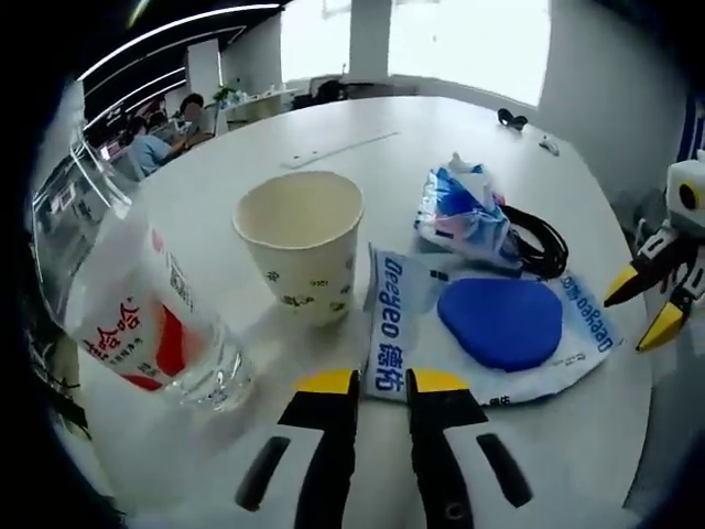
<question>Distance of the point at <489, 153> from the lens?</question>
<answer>Depth: 42.4 centimetres.</answer>
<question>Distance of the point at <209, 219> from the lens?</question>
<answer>Depth: 23.6 centimetres.</answer>
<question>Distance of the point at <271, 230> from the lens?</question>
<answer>Depth: 13.1 centimetres.</answer>
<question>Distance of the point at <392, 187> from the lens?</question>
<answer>Depth: 28.0 centimetres.</answer>
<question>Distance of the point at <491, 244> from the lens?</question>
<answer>Depth: 17.0 centimetres.</answer>
